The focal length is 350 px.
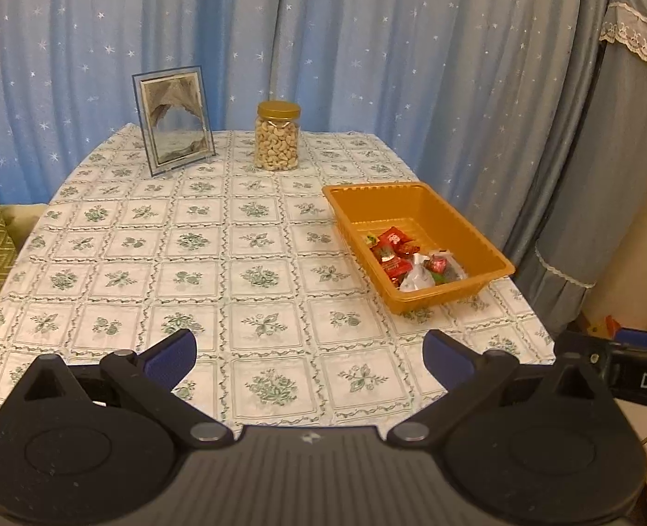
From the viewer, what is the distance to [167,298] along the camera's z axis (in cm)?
42.0

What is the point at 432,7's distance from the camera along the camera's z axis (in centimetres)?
84.3

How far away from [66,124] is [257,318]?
0.950 meters

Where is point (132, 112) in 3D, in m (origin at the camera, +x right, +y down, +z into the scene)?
(-0.560, -0.439, 0.842)

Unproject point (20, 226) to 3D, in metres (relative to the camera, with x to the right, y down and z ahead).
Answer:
(-0.956, -0.103, 0.781)

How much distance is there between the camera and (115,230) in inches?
20.09

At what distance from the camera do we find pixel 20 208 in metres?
0.798

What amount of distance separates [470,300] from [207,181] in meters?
0.538

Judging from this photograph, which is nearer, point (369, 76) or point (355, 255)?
point (355, 255)

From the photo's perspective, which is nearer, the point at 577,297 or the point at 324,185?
the point at 324,185

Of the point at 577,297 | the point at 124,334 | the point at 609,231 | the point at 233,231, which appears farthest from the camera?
the point at 577,297

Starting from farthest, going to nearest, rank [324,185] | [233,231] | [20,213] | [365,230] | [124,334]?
1. [20,213]
2. [324,185]
3. [365,230]
4. [233,231]
5. [124,334]

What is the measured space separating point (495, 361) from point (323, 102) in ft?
3.431

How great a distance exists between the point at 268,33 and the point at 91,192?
0.609m

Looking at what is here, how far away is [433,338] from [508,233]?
1551 millimetres

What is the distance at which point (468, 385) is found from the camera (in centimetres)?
7.9

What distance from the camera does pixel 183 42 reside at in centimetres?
76.2

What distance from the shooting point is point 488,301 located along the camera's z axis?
0.488m

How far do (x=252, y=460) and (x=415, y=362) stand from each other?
1.217 ft

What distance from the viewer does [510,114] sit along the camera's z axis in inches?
45.87

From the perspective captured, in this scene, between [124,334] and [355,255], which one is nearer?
[124,334]

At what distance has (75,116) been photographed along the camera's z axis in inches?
31.28

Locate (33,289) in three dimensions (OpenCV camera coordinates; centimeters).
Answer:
(-42.5, 4.4, 37.9)
